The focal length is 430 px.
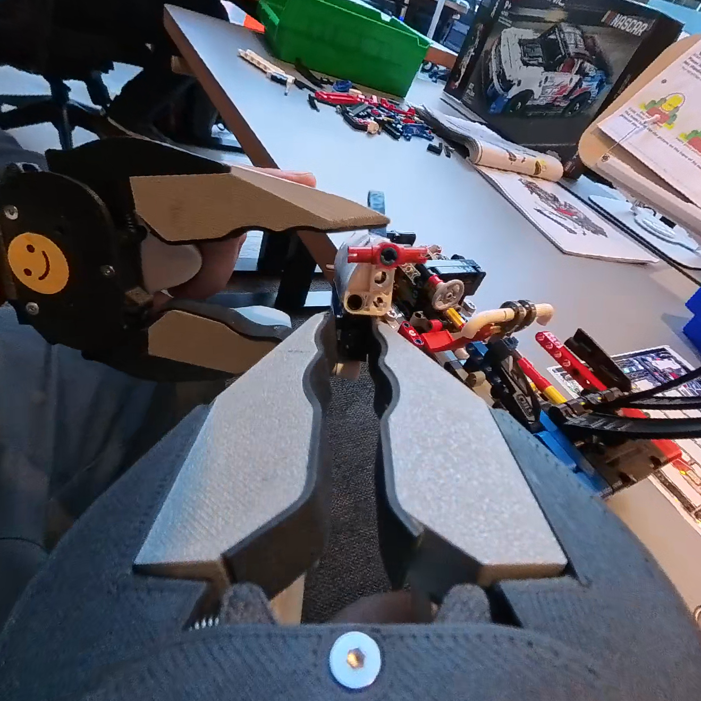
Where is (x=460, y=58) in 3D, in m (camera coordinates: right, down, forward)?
(0.270, -0.712, 1.076)

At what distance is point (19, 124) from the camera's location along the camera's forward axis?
148.1 cm

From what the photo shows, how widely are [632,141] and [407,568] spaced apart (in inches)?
33.44

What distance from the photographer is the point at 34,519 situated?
0.259 m

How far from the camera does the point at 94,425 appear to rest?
344 mm

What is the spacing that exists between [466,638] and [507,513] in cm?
2.5

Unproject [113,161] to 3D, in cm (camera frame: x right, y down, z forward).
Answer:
(-9.1, -7.2, 16.8)

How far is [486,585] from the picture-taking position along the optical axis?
0.201 ft

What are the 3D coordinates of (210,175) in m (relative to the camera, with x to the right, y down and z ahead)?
(-0.053, -0.066, 0.166)

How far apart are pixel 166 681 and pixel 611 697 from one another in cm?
4.9

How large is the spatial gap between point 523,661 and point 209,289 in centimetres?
21.1

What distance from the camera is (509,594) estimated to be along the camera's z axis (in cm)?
5.9

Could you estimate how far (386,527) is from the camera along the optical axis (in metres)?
0.075

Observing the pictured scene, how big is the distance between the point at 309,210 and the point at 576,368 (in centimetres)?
19.5

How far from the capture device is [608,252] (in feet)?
1.942

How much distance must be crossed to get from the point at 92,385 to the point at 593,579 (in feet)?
1.244

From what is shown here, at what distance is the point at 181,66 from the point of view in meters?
0.811

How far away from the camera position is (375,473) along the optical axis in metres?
0.087
